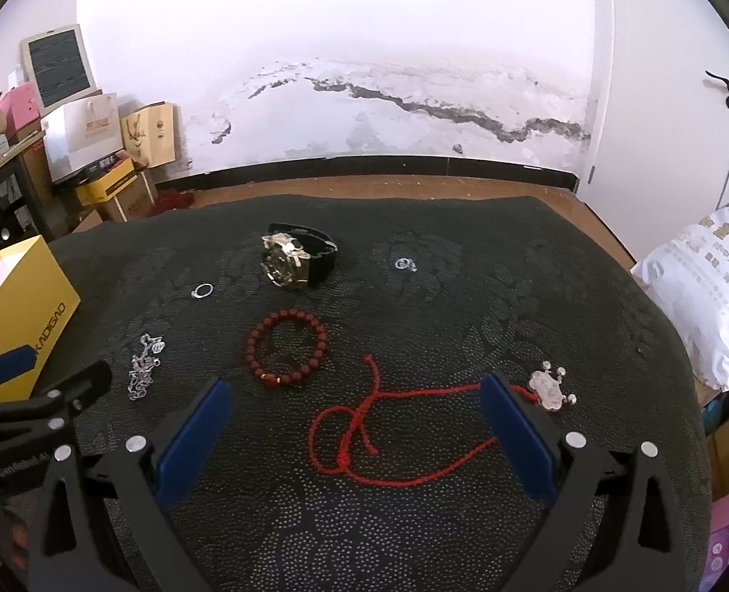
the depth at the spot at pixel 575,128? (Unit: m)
1.170 m.
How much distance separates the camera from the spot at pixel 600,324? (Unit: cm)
21.7 cm.
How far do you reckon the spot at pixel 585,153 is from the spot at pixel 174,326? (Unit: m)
1.901 m.
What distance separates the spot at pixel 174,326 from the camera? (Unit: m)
0.235 m.
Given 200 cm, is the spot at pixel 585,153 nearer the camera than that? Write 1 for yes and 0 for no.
1
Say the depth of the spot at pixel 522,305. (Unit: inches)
9.5 in.
